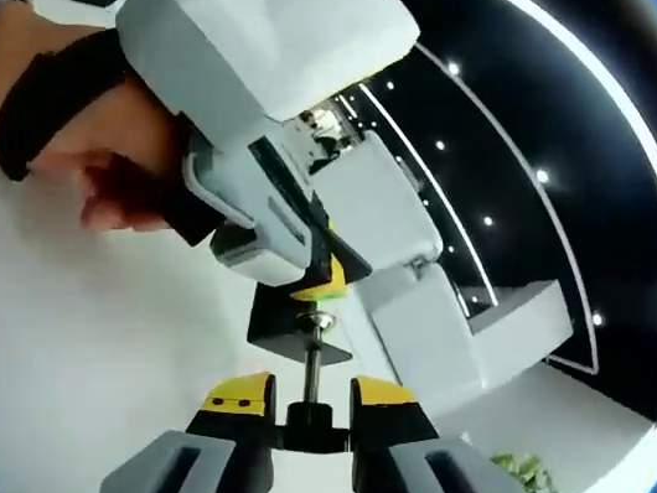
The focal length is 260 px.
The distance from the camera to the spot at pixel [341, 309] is 19 in.
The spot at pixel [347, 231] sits 31 in from the camera.
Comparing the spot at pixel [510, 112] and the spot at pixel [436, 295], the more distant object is the spot at pixel [510, 112].
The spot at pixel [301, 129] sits 117 in from the camera.
